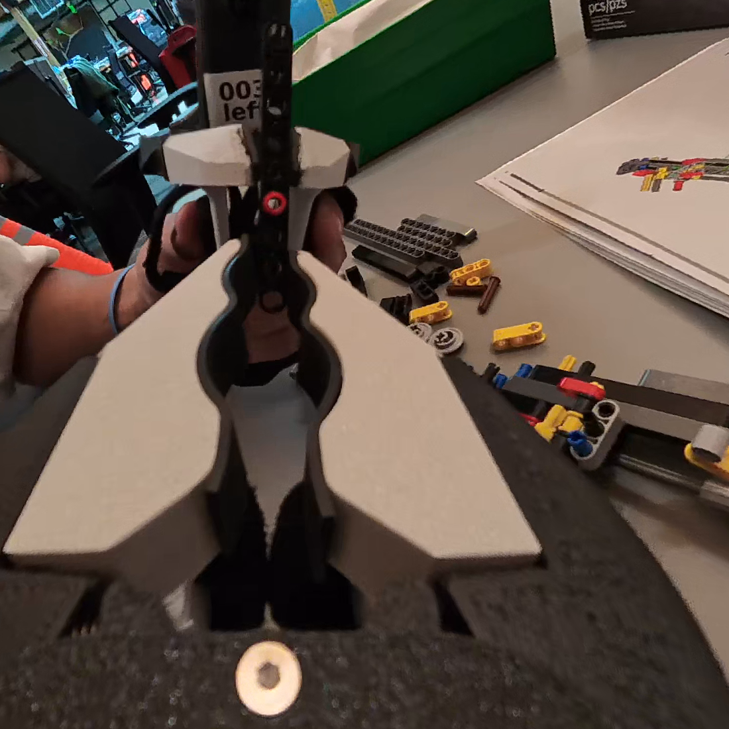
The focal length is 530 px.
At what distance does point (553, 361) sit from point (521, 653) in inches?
8.33

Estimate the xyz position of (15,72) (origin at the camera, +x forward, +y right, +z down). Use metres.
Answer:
(1.236, -0.957, -0.801)

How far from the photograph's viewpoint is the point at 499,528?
7.3cm

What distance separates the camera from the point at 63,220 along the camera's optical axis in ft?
8.584

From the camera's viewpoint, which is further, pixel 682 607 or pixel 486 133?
pixel 486 133

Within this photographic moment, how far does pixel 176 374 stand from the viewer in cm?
8.8

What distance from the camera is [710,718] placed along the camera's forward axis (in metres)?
0.061

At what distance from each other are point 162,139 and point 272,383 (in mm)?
184

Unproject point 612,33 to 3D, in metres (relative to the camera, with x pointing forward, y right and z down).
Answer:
(0.466, 0.202, -0.285)

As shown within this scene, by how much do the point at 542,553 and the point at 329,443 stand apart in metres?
0.030

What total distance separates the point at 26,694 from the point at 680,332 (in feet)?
0.846

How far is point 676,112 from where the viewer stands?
353 mm

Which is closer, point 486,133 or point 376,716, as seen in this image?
point 376,716

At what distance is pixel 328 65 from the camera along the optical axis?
0.430 meters

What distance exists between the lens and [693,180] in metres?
0.300

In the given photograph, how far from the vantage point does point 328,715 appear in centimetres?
5.1

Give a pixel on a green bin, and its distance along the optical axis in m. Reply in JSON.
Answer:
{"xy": [434, 66], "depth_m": 0.462}

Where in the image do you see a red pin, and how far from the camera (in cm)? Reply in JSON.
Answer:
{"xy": [272, 203], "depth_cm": 12.8}
